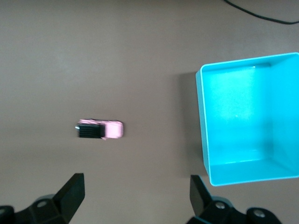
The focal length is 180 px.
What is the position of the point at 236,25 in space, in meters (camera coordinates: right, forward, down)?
(0.247, 0.516, -0.252)

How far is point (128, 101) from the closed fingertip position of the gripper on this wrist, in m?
0.408

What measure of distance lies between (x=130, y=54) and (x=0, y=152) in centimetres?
53.8

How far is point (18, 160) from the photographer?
595mm

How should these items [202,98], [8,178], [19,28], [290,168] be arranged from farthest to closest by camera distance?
[8,178] → [19,28] → [290,168] → [202,98]

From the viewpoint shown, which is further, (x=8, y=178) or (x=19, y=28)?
(x=8, y=178)

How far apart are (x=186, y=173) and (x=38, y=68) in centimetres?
57.1

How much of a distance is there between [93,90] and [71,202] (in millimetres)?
465

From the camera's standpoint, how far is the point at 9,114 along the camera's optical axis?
0.573m

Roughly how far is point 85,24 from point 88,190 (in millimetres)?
524

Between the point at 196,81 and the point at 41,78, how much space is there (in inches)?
18.70

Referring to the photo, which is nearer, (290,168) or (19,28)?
(290,168)

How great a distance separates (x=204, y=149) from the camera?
54.2 centimetres

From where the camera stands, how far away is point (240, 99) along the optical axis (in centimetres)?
54.6

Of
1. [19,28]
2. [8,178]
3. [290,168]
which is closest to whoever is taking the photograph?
[290,168]

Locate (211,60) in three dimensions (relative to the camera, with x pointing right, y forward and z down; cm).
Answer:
(17.9, 53.2, -15.3)

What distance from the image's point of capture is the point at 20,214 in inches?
4.08

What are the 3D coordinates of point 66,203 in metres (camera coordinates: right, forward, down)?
(-0.056, 0.118, 0.060)

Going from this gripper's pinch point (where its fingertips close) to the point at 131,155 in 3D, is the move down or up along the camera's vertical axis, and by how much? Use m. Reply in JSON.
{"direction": "down", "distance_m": 0.078}

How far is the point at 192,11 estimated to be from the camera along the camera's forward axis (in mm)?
514

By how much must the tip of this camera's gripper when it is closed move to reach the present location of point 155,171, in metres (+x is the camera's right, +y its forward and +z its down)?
(0.026, 0.423, 0.130)

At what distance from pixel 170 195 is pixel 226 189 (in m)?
0.183

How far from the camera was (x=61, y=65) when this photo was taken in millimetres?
546

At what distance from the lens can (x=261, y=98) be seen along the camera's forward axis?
54.3 centimetres

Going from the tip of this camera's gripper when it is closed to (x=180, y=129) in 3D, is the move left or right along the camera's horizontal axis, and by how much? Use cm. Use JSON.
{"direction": "right", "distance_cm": 10.4}

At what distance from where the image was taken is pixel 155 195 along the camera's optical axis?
60.0 centimetres

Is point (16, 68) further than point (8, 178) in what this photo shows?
No
